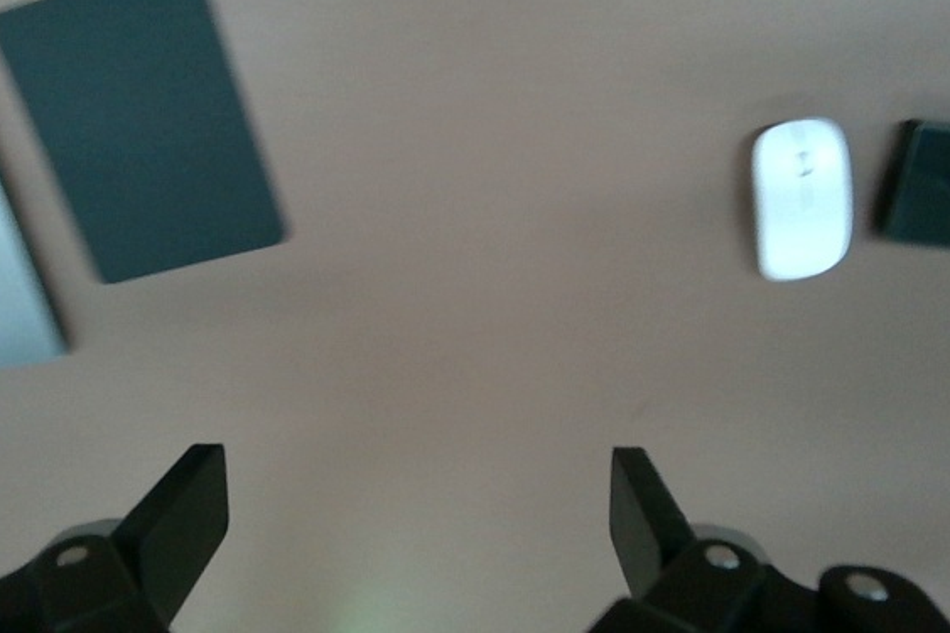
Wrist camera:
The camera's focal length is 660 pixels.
If someone blew on the mouse from the side facing away from the middle of the photo, which way would it drift in the image, right or left? left
With 12 o'clock as straight ahead, which is closer to the direction of the mouse for a viewer at the camera looking where it looks: 9 o'clock or 3 o'clock? 3 o'clock
